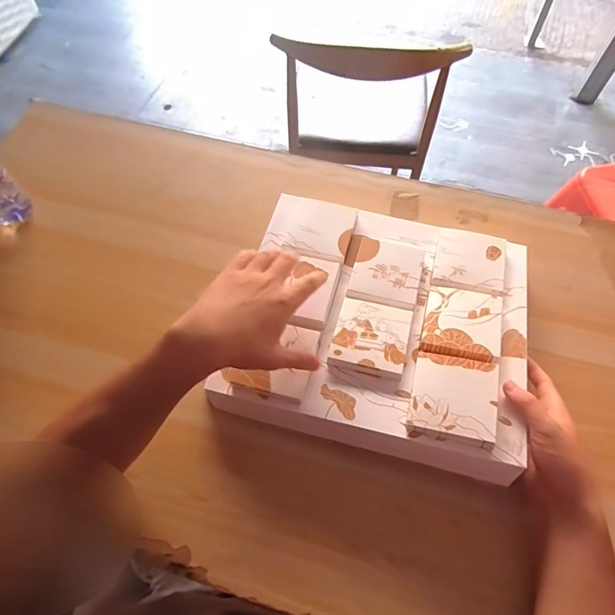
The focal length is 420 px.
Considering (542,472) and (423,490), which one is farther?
(423,490)

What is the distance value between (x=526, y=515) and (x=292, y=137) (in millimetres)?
1034

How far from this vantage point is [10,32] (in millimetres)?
2156

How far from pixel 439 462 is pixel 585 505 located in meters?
0.132

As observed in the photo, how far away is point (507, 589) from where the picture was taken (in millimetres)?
421

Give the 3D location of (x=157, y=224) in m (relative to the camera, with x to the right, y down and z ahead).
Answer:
(-0.225, -0.125, 0.638)

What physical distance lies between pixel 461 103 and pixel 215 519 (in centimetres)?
208.8

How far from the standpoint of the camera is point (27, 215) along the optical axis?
662mm

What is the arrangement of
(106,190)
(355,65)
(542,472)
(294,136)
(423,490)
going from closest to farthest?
(542,472) < (423,490) < (106,190) < (355,65) < (294,136)

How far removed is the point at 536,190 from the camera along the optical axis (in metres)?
1.700

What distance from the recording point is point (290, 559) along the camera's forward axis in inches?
17.48

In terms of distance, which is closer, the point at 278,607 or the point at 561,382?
the point at 278,607

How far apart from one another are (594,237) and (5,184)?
2.820 ft

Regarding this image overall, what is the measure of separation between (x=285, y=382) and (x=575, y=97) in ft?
7.442

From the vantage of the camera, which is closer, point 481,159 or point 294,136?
point 294,136

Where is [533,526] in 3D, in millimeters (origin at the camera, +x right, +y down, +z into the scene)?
(232, 224, 435)

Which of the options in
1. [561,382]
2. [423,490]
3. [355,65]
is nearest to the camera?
[423,490]

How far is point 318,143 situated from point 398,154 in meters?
0.231

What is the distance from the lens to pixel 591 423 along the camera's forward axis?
0.520 m

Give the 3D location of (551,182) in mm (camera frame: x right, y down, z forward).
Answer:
(992, -511, 1729)

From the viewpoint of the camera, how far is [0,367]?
526mm

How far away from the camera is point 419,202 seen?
66.0cm

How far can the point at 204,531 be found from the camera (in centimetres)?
45.6
